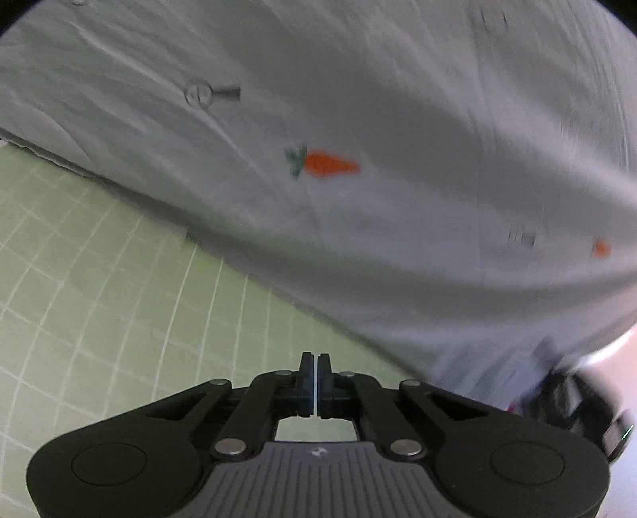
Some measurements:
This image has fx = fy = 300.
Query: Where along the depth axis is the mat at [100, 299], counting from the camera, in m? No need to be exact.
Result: 0.22m
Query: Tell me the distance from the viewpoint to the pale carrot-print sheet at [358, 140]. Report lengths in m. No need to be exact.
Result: 0.23m
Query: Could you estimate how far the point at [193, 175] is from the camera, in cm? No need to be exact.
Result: 24cm
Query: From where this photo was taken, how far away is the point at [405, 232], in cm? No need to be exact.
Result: 30cm
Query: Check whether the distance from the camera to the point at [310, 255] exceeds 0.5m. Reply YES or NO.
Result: NO
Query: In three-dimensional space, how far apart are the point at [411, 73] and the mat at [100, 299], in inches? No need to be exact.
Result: 13in
